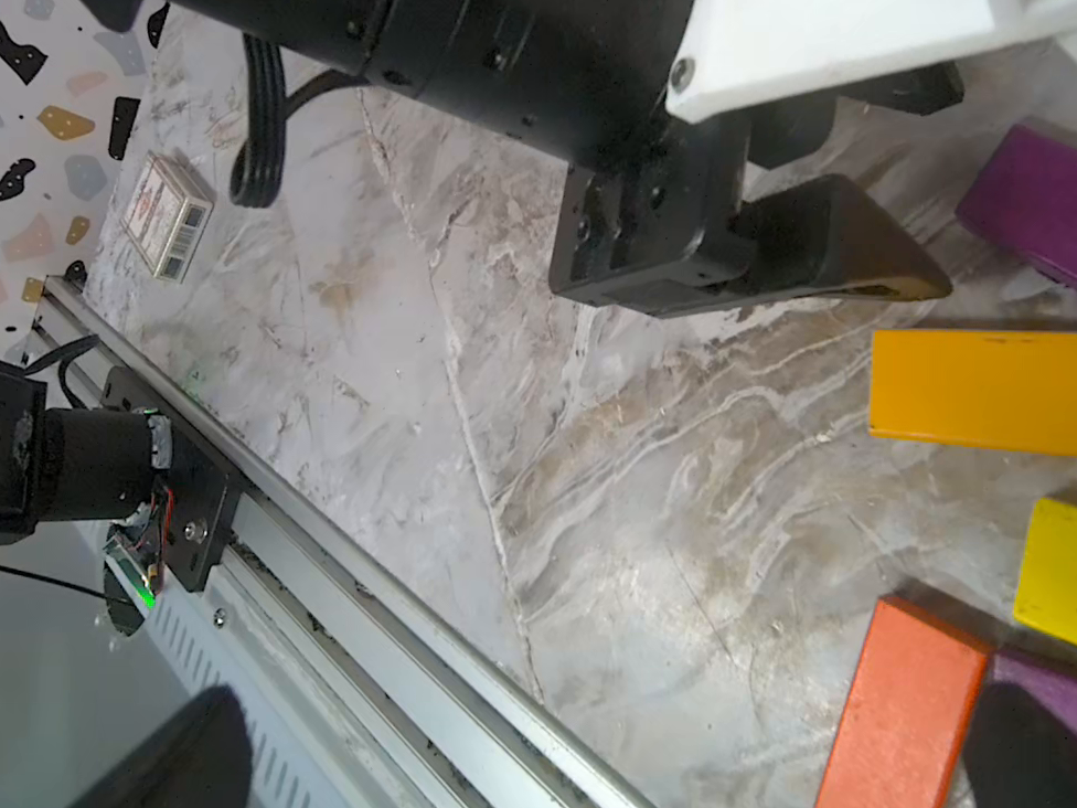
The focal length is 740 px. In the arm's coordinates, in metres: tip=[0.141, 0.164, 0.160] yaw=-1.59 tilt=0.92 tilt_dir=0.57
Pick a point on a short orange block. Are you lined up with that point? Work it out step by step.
Short orange block: pixel (918, 671)
Going straight down, the gripper lands at: (920, 614)
Error right in the picture ≈ -0.002 m
Error up in the picture ≈ -0.014 m
Picture right, in the arm's axes = (cos(yaw), sin(yaw)) = (cos(-1.59), sin(-1.59)) = (-0.019, -1.000)
Picture up, in the arm's axes = (-sin(yaw), cos(yaw)) = (1.000, -0.019)
Move = error right × picture right + error up × picture up = -0.002 × (-0.019, -1.000) + (-0.014) × (1.000, -0.019) = (-0.014, 0.002) m
Target = tip + move = (0.141, 0.164) + (-0.014, 0.002) = (0.127, 0.166) m
Length of the move = √((-0.014)² + 0.002²) = 0.014 m
Lined up (within 0.02 m)? 0.014 < 0.02, so yes
